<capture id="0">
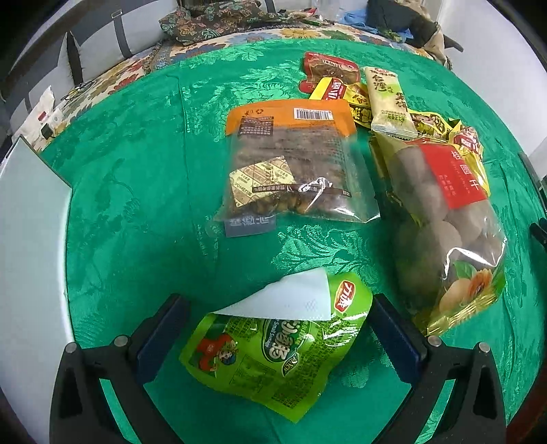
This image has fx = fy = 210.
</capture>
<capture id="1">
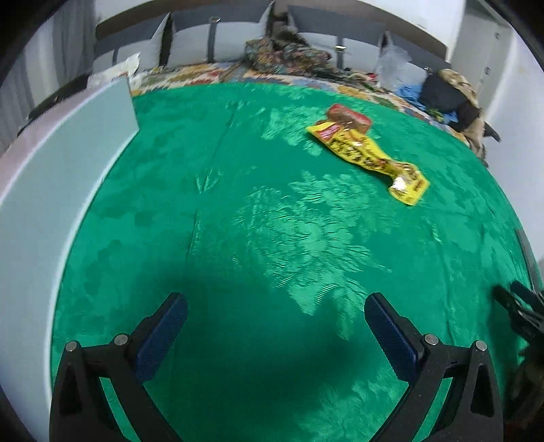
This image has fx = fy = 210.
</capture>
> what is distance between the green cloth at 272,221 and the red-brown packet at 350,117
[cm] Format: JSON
{"result_cm": 25.8}
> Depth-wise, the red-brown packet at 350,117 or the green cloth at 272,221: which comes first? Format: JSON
{"result": "green cloth"}
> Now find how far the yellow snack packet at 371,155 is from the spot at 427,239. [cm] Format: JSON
{"result_cm": 12.1}
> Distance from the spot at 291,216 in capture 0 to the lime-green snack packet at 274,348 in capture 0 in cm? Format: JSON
{"result_cm": 7.8}
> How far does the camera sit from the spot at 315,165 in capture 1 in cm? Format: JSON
{"result_cm": 22.1}
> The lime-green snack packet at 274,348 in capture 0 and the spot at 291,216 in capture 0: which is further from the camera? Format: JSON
{"result": "spot at 291,216 in capture 0"}
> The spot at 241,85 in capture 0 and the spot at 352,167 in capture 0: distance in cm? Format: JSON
{"result_cm": 15.9}
